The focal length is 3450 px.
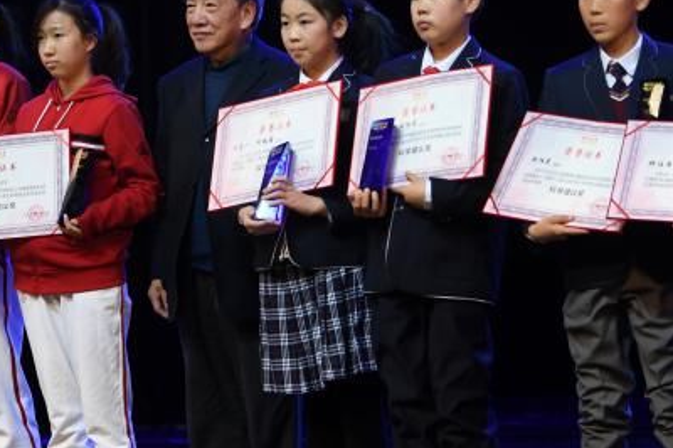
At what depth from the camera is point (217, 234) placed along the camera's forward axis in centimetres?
836

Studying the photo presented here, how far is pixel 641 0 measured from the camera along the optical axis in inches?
306

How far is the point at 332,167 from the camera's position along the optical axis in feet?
25.8

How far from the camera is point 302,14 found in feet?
26.9

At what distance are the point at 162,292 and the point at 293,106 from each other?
739 mm

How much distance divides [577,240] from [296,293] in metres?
0.76

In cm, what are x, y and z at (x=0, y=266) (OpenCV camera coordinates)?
(-87, 11, 889)

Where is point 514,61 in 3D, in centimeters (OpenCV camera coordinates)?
(94, -86, 1825)

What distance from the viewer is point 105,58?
353 inches

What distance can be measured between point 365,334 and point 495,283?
349 millimetres

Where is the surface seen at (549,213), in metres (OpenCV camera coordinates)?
(0.46, -0.02, 7.51)

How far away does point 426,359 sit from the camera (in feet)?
25.7

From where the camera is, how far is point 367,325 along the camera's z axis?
8029mm

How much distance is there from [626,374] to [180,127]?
62.8 inches

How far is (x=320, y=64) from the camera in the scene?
27.4ft

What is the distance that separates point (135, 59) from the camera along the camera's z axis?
646 inches

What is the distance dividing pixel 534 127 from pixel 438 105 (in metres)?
0.26

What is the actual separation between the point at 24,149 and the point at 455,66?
123cm
